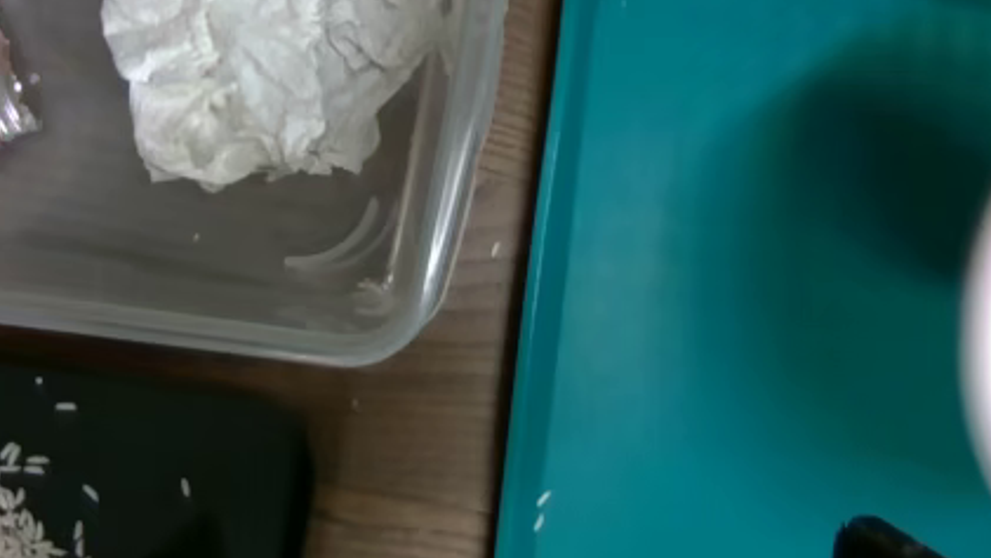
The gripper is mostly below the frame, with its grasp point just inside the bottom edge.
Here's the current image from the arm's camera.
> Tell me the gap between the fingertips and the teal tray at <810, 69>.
26.0 cm
